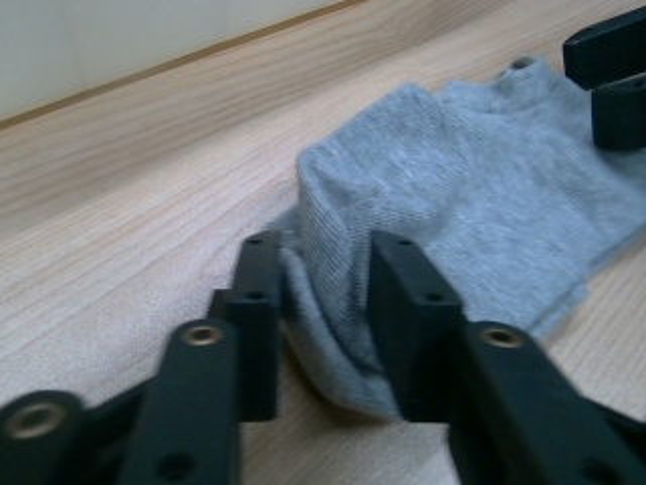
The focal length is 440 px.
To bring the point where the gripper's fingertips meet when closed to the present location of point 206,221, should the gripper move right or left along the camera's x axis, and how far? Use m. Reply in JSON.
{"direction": "left", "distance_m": 0.034}

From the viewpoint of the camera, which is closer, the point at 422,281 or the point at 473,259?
the point at 422,281

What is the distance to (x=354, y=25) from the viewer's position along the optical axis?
0.683ft

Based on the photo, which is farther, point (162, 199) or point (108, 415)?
point (162, 199)

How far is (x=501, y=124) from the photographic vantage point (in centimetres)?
15.4

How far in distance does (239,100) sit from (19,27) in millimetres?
73

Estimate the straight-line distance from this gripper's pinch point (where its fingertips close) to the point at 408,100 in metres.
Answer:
0.054

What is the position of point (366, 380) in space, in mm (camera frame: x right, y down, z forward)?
(9, 29, 92)

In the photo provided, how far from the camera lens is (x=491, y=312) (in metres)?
0.105

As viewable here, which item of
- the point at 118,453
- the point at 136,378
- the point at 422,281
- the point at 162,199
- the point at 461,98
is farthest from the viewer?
the point at 461,98

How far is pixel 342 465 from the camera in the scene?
10.1 centimetres

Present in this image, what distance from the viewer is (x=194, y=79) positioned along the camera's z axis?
6.50 inches

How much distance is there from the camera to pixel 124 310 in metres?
0.110

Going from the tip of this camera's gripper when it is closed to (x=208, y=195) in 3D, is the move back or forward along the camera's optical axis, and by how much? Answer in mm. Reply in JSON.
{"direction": "forward", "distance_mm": 22}

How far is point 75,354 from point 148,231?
0.129 feet

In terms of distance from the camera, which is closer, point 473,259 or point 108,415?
point 108,415

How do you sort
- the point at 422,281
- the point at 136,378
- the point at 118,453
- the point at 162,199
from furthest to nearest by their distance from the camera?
the point at 162,199
the point at 136,378
the point at 422,281
the point at 118,453

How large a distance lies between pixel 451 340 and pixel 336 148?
5.9 centimetres

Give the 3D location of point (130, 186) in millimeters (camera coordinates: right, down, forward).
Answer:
(-60, -17, 132)

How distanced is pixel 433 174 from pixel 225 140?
72 mm

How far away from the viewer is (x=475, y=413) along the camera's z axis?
6.5cm

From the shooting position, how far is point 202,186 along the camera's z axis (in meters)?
0.137

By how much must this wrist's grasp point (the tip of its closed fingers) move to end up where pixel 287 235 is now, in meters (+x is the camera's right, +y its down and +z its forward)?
(-0.009, -0.010, 0.012)

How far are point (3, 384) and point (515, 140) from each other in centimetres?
16.3

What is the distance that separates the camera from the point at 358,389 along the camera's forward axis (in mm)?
91

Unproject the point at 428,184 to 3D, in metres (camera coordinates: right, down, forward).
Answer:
(0.028, -0.015, 0.119)
